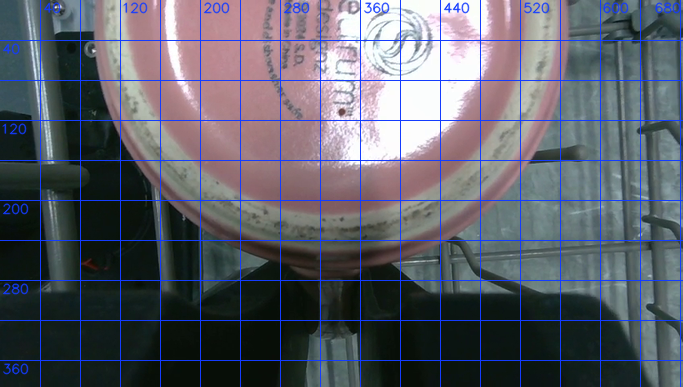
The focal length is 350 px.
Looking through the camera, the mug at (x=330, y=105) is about 7 cm away.
